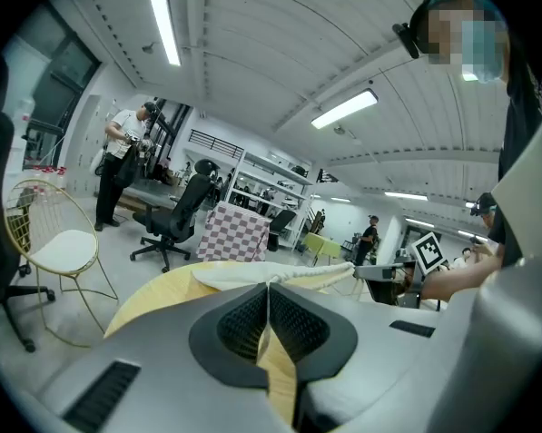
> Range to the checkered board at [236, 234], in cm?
Roughly 145.2 cm.
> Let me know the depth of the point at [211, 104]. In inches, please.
101.7 in.
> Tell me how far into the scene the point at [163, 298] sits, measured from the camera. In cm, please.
18.4 cm from the camera.
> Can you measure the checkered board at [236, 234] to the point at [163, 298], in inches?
Close to 50.5 in.
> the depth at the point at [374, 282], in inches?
Its depth is about 9.9 in.
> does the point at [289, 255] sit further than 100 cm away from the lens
Yes
